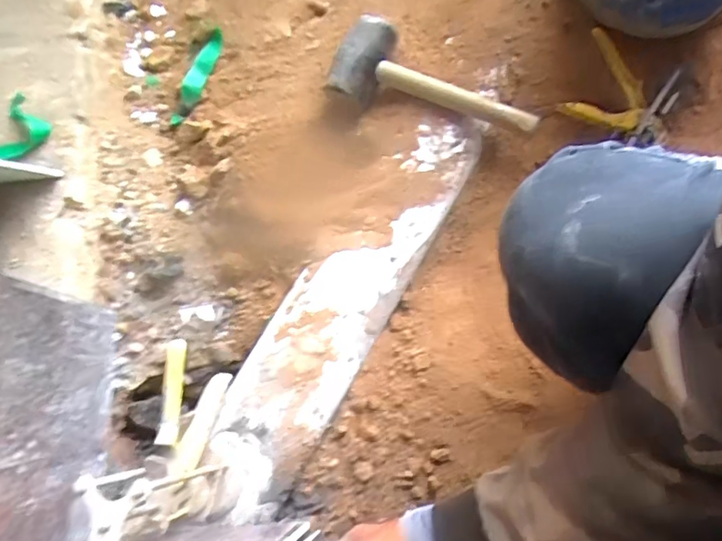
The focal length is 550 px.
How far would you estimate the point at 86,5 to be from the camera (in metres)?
0.817

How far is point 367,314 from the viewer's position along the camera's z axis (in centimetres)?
66.4

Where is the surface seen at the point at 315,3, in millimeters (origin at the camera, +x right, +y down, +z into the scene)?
(-67, -406, 838)

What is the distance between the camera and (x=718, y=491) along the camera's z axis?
0.303 metres

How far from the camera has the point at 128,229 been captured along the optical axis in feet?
2.519

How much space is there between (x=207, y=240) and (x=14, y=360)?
29.9cm

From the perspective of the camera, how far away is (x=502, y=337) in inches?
27.29

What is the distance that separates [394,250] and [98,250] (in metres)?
0.398

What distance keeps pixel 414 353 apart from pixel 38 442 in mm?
397

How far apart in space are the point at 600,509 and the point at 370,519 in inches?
13.64

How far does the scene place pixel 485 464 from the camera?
0.654 meters

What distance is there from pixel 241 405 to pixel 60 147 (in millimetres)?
415

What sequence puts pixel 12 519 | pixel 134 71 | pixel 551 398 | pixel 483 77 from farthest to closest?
pixel 134 71, pixel 483 77, pixel 551 398, pixel 12 519

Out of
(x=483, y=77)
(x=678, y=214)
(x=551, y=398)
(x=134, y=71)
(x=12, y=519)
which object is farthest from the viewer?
(x=134, y=71)

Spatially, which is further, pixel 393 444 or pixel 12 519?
pixel 393 444

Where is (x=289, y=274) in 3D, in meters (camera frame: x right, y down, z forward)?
(-0.091, 0.006, 0.720)

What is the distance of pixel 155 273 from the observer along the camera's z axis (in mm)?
757

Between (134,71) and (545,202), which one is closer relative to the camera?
(545,202)

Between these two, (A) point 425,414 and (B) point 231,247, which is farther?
(B) point 231,247

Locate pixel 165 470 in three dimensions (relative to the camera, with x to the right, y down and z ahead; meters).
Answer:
(-0.175, 0.182, 0.516)

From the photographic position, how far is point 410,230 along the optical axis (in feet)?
2.263

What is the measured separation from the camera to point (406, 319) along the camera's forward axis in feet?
2.282

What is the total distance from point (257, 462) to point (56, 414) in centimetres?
20.7
